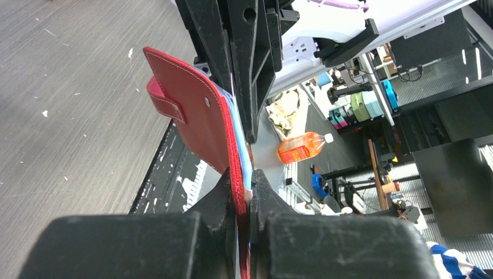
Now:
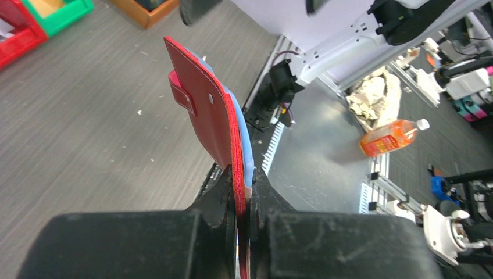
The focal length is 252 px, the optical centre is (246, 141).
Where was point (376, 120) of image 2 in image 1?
[289, 130]
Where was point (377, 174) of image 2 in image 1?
[290, 180]
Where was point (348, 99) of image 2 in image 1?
[268, 109]
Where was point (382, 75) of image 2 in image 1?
[296, 90]
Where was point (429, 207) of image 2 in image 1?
[325, 206]
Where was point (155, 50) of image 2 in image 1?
[67, 31]
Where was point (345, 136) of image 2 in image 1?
[265, 144]
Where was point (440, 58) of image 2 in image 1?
[332, 80]
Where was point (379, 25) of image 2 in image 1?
[317, 49]
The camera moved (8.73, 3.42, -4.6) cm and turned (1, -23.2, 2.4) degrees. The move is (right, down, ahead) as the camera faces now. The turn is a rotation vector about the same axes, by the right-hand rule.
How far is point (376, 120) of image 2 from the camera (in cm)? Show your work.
Same point in image 1: (289, 130)
Lens distortion: small
Without the rotation = (289, 130) rotated by (-1, 23.2, -2.4) degrees = (408, 128)
Disparity in x = 408 - 376 = 32 px
Pixels from centre = 408 - 246 = 162 px
Depth = (focal length * move right - pixels from centre * move ahead) / disparity = (252 * 8.73 - 162 * (-4.6)) / 32 = (2199.96 - (-745.2)) / 32 = 2945.16 / 32 = 92.0 cm
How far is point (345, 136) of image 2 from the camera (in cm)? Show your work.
Same point in image 1: (265, 144)
Lens distortion: small
Without the rotation = (265, 144) rotated by (-1, 23.2, -2.4) degrees = (377, 146)
Disparity in x = 377 - 345 = 32 px
Pixels from centre = 377 - 246 = 131 px
Depth = (focal length * move right - pixels from centre * move ahead) / disparity = (252 * 8.73 - 131 * (-4.6)) / 32 = (2199.96 - (-602.6)) / 32 = 2802.56 / 32 = 87.6 cm
